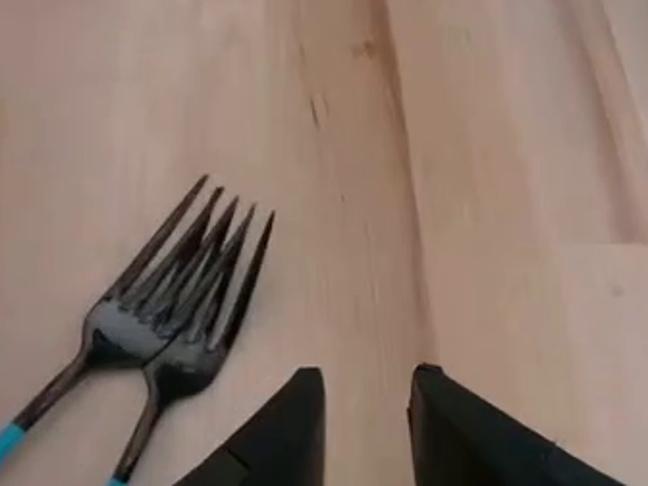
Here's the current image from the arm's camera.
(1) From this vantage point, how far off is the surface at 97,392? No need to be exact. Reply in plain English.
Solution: Close to 16cm.
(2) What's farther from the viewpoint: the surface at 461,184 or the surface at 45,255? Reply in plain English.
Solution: The surface at 461,184 is deeper.
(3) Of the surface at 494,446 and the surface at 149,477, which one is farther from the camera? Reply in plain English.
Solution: The surface at 149,477 sits farther back.
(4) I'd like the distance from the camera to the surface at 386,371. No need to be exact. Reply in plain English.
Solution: I'd estimate 18cm.
